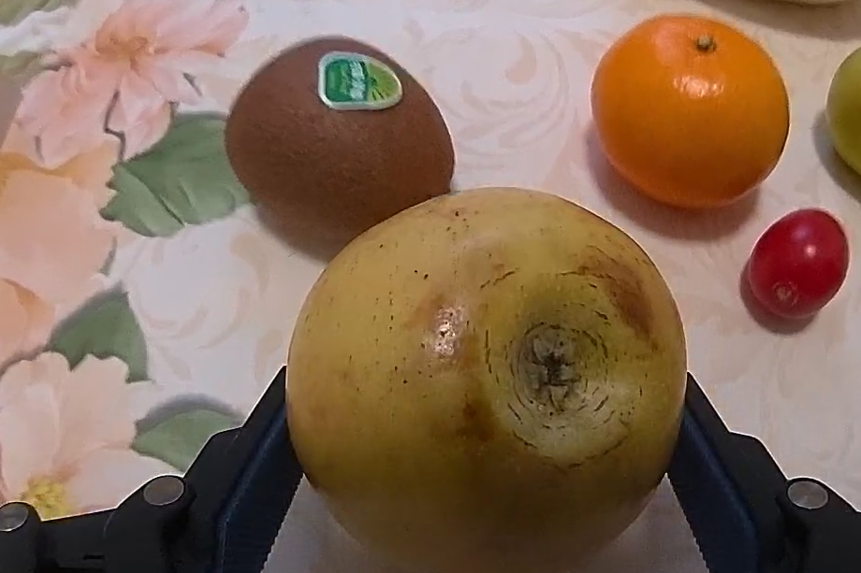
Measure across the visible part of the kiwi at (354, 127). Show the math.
Physical span ≈ 5.3 cm
Endpoints: (242, 186), (425, 91)
Span in the image = √((425 - 242)² + (186 - 91)²) = 206 px
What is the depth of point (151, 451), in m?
0.123
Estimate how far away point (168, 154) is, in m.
0.169
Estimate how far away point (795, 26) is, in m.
0.225
